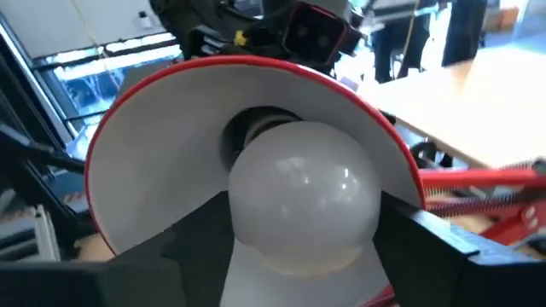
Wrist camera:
<question>need width of the lightbulb
(in cm) A rough figure will do.</question>
<answer>5 cm or so.</answer>
